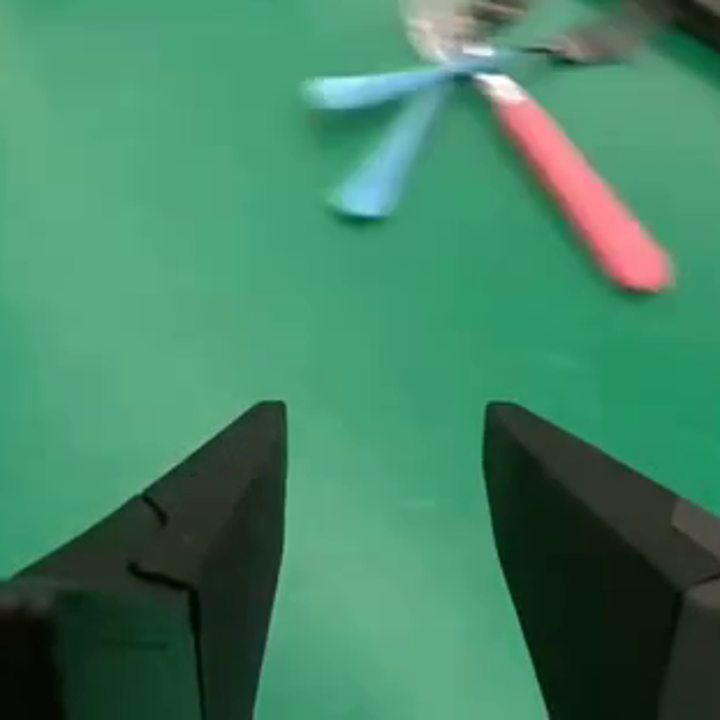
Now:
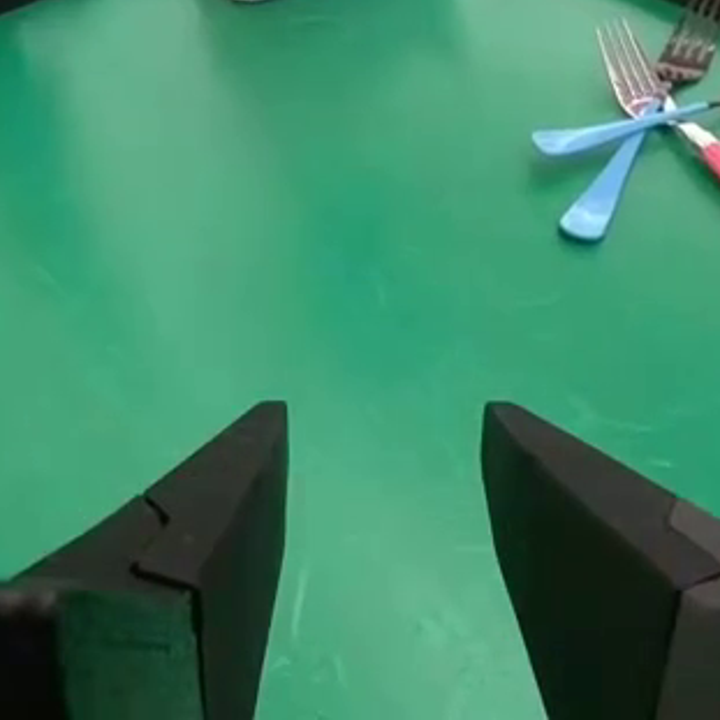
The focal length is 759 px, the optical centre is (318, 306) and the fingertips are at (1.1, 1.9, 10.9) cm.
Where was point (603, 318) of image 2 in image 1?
[373, 316]
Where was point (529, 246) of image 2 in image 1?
[304, 221]
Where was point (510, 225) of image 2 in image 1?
[287, 193]
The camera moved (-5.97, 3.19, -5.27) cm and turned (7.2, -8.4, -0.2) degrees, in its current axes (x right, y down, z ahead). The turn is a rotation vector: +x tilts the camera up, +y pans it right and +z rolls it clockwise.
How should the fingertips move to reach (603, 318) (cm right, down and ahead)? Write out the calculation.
In image 1: (373, 316)
Lens distortion: small
Without the rotation = (373, 316) rotated by (-7.2, 8.4, 0.2) degrees = (488, 414)
Parallax in x = 488 - 603 = -115 px
Pixels from centre = 488 - 318 = 170 px
Depth = (focal length * move right - pixels from centre * move ahead) / parallax = (759 * (-5.97) - 170 * (-5.27)) / (-115) = (-4531.23 - (-895.9)) / (-115) = -3635.33 / (-115) = 31.6 cm
Right of the camera = (x - centre x) * depth / focal length = (603 - 318) * 31.6 / 759 = 11.9 cm
Down from the camera = (y - centre y) * depth / focal length = (318 - 306) * 31.6 / 759 = 0.5 cm
From the fingertips = (right, down, depth) - fingertips = (11.9, 0.5, 31.6) - (1.1, 1.9, 10.9) = (10.8, -1.4, 20.7) cm
Between the fingers? no
